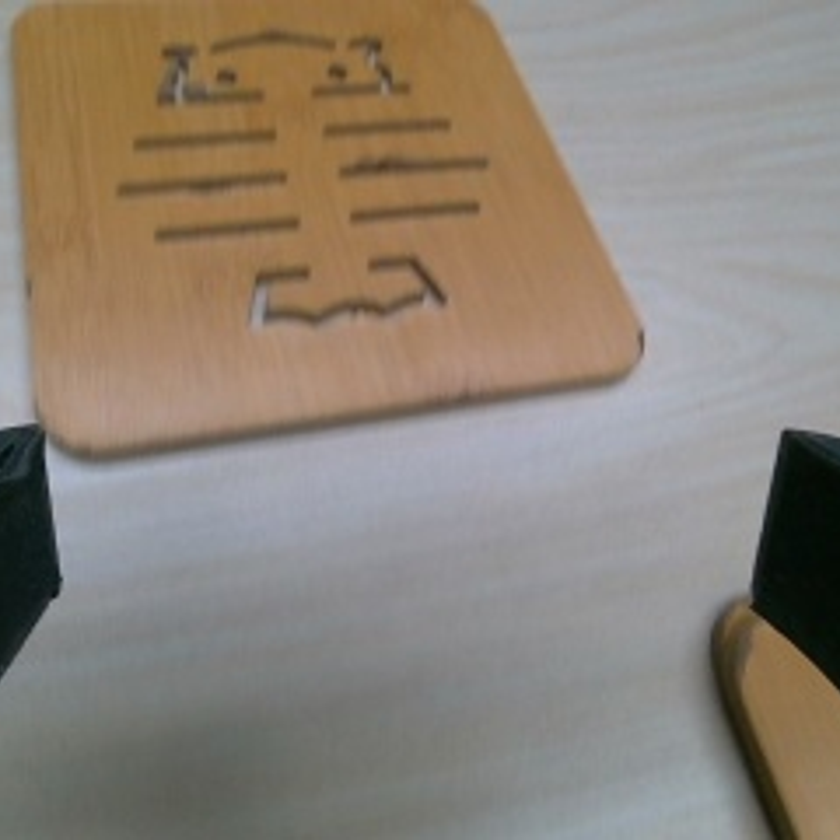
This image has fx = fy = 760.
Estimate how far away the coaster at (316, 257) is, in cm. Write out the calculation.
Actual span ≈ 14.3 cm
Edge pixels: (25, 233), (577, 196)
Span in the image = √((577 - 25)² + (233 - 196)²) = 553 px
Depth = focal length × actual span / span in the image = 760 × 14.3 / 553 = 19.7 cm
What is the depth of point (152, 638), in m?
0.139
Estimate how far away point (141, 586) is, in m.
0.144
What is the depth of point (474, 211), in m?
0.200
